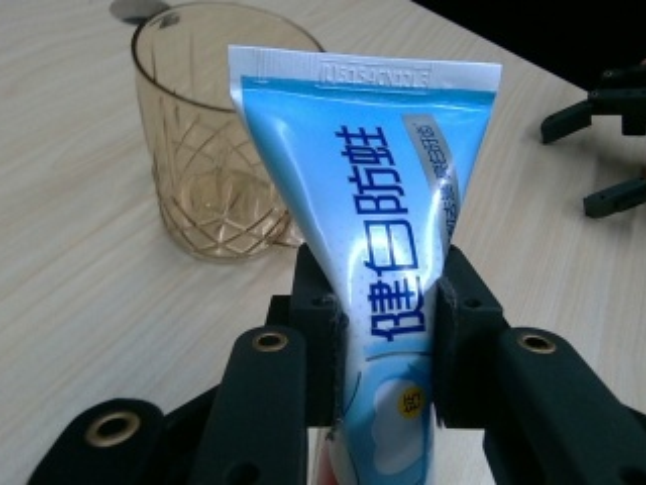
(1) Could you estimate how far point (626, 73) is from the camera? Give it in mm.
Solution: 336 mm.
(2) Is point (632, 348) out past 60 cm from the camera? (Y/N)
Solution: N.
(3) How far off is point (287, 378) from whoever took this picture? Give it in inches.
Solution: 2.5 in.
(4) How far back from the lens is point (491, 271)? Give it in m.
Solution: 0.274 m.
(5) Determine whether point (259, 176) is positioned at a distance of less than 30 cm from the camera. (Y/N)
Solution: Y.
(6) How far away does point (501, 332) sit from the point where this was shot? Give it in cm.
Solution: 7.5 cm.
